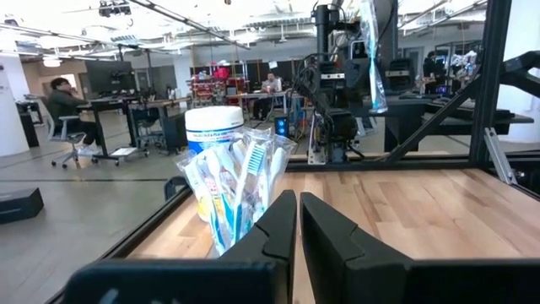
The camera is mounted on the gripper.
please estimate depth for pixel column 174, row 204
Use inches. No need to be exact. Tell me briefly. The camera is separated from pixel column 174, row 204 by 23 in.
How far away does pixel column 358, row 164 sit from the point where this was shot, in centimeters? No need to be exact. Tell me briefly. Seen from the camera, pixel column 358, row 164 lies at a depth of 76 cm.
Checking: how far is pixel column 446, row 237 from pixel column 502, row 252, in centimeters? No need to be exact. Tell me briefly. The straight-line distance between pixel column 446, row 237 and pixel column 502, row 252 is 7 cm.
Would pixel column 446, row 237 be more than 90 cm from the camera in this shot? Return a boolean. false
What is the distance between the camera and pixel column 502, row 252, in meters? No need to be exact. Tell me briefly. The depth of pixel column 502, row 252 is 0.40 m.
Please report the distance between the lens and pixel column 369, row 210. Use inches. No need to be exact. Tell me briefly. Pixel column 369, row 210 lies at roughly 21 in from the camera.
